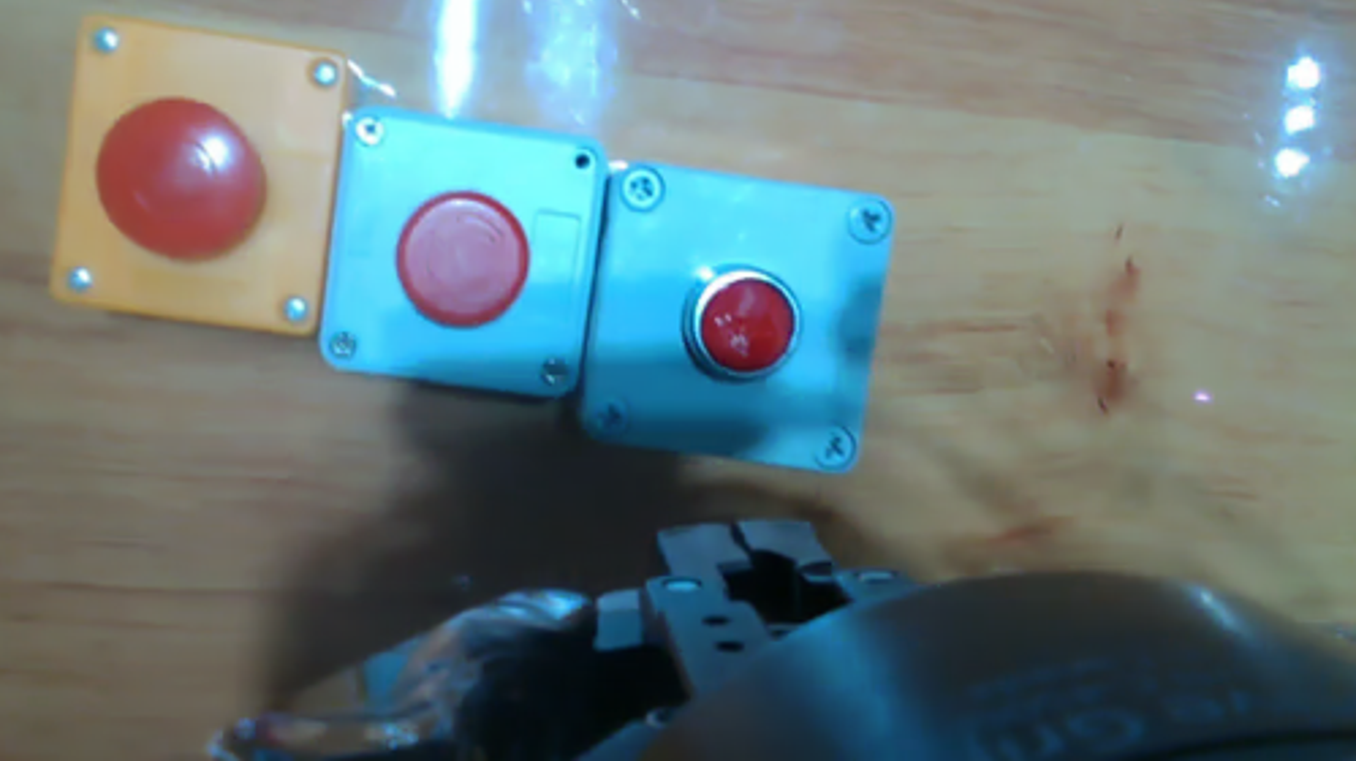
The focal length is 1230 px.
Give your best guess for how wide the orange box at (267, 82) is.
around 0.071 metres
